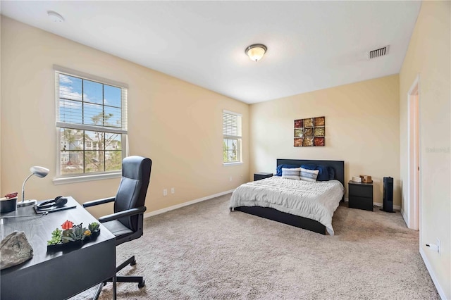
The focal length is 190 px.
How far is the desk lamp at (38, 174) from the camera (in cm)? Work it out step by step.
Edges: (41, 166), (23, 206)
True size ≈ 39.5 cm
Apparent size = sqrt((41 - 23)^2 + (206 - 166)^2) = 44 px
Depth = focal length * true size / apparent size = 190 * 39.5 / 44 = 170.6 cm
